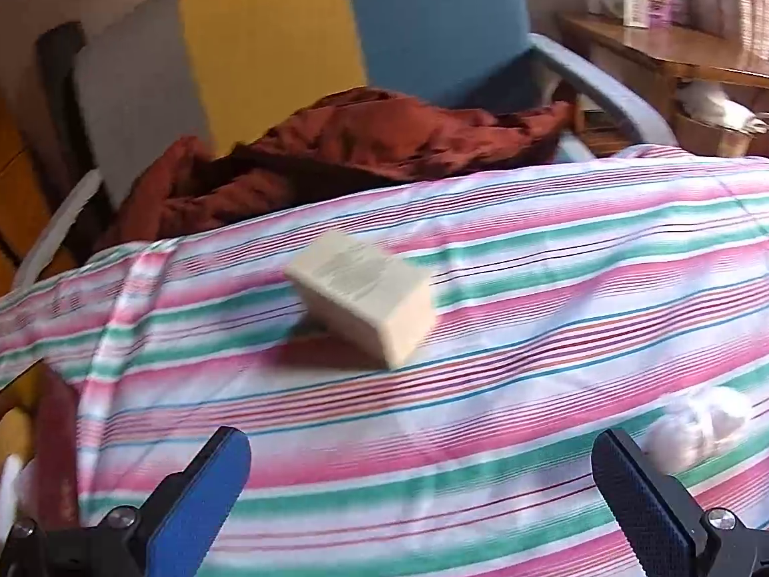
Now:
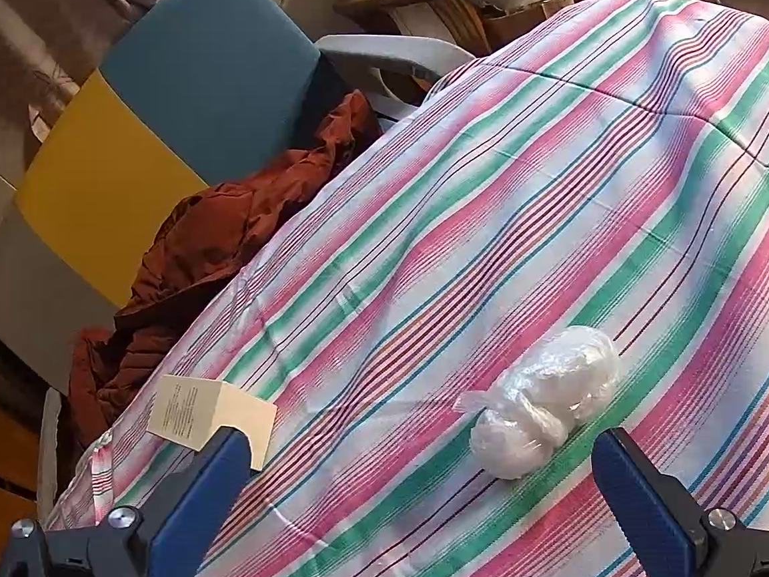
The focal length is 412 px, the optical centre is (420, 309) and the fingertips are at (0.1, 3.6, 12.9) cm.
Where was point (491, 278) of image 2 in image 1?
[671, 326]
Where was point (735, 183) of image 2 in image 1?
out of view
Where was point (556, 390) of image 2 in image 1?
[724, 424]
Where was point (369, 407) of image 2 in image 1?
[548, 367]
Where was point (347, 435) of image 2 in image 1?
[519, 381]
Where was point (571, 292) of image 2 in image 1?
[719, 368]
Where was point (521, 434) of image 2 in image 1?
[694, 440]
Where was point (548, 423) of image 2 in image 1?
[708, 444]
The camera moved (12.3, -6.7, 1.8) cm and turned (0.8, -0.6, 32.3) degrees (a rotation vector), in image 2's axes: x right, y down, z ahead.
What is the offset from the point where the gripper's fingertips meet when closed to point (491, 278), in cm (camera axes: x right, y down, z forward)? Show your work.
Same point in image 1: (671, 326)
Lens distortion: too large to triangulate
Depth by eye: about 24.0 cm
Right of the camera = (x - centre x) * depth / focal length = (491 - 420) * 24.0 / 412 = 4.1 cm
Down from the camera = (y - centre y) * depth / focal length = (278 - 309) * 24.0 / 412 = -1.8 cm
Offset = (right, down, depth) - fingertips = (4.1, -1.8, 24.0) - (0.1, 3.6, 12.9) = (4.0, -5.4, 11.1) cm
Would closing now pinch that exact spot? no
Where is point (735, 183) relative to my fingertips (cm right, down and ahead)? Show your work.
Same point in image 1: out of view, so can't triangulate
Depth by eye: about 17.4 cm
Right of the camera: about 17.9 cm
Down from the camera: about -7.1 cm
Offset = (right, down, depth) - fingertips = (17.9, -7.1, 17.4) - (0.1, 3.6, 12.9) = (17.8, -10.7, 4.5) cm
Would closing now pinch that exact spot? no
